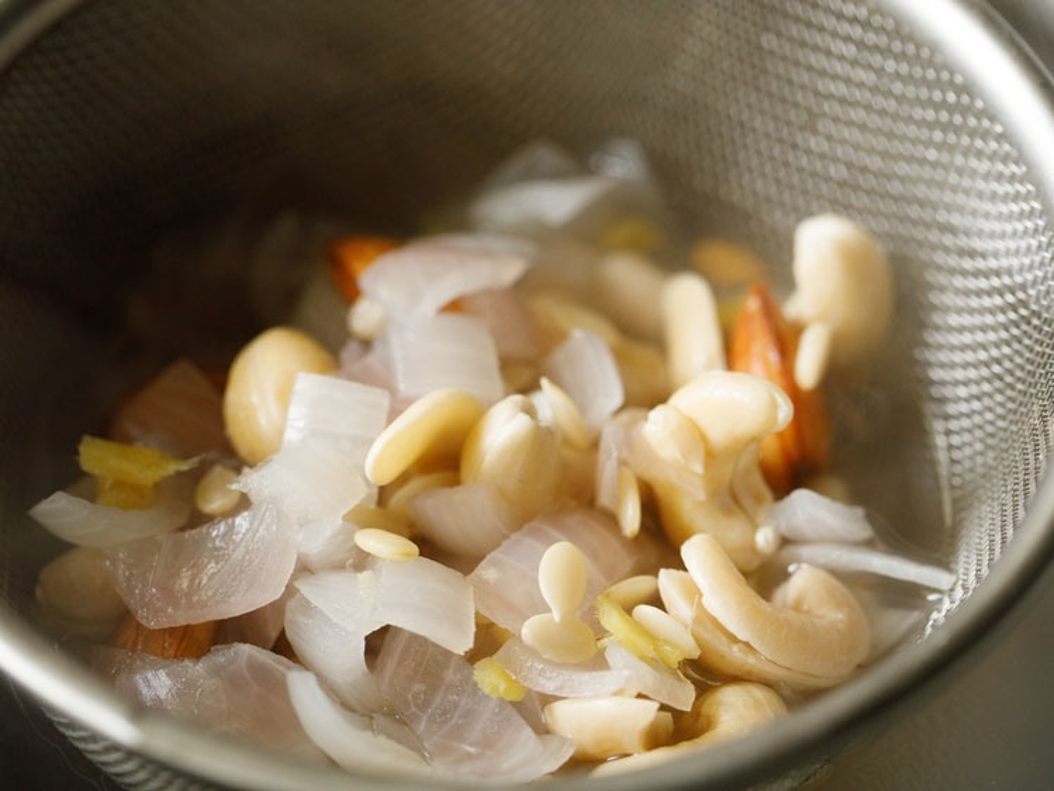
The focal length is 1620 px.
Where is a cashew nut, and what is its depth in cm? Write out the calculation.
Location: (712, 722)
Endpoints: (594, 773), (774, 693)
Size in the image = sqrt((774 - 594)^2 + (773 - 693)^2) = 197 px
True size: about 2.2 cm
Depth = focal length * true size / size in the image = 1620 * 2.2 / 197 = 18.1 cm
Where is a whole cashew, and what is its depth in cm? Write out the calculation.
Location: (721, 460)
Endpoints: (711, 534), (728, 372)
Size in the image = sqrt((728 - 711)^2 + (534 - 372)^2) = 163 px
True size: about 1.9 cm
Depth = focal length * true size / size in the image = 1620 * 1.9 / 163 = 18.9 cm
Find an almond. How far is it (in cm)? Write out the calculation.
Location: (776, 366)
Endpoints: (753, 287), (804, 476)
Size in the image = sqrt((804 - 753)^2 + (476 - 287)^2) = 196 px
True size: about 2.5 cm
Depth = focal length * true size / size in the image = 1620 * 2.5 / 196 = 20.7 cm
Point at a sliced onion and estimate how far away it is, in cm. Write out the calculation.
Location: (218, 691)
Endpoints: (109, 660), (320, 753)
Size in the image = sqrt((320 - 109)^2 + (753 - 660)^2) = 231 px
True size: about 2.6 cm
Depth = focal length * true size / size in the image = 1620 * 2.6 / 231 = 18.2 cm
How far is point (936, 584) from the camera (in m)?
0.199
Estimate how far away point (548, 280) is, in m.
0.231
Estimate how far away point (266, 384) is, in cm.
19.9
